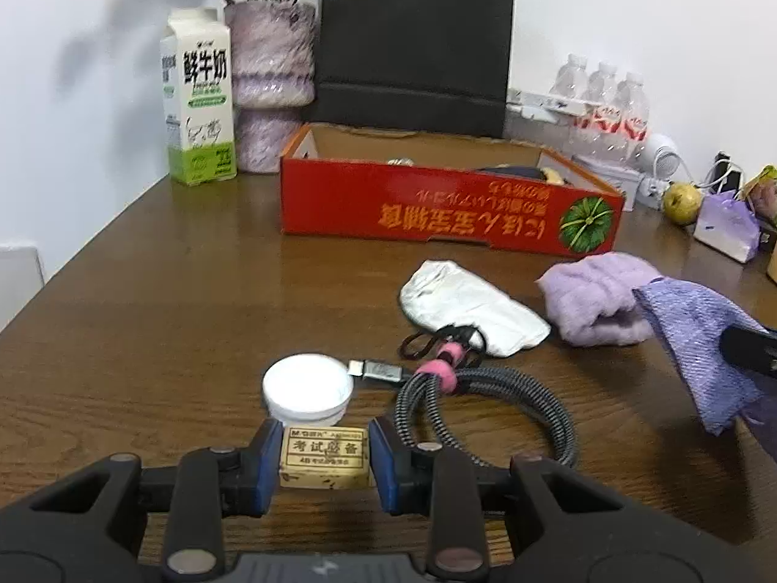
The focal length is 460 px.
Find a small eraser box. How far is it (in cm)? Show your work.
Location: (324, 457)
Edge pixels: (324, 427), (324, 489)
Apparent size = 489 - 427 = 62 px
Real size: about 2.0 cm
Distance = focal length * real size / apparent size = 460 * 2.0 / 62 = 14.8 cm
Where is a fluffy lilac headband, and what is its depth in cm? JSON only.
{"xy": [598, 300], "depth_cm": 24.0}
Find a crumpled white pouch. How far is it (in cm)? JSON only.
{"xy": [470, 306], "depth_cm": 27.9}
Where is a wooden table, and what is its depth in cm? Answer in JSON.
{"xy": [115, 337], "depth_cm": 26.1}
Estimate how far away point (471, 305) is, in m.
0.281
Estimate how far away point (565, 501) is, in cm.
8.1
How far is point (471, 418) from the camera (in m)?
0.210
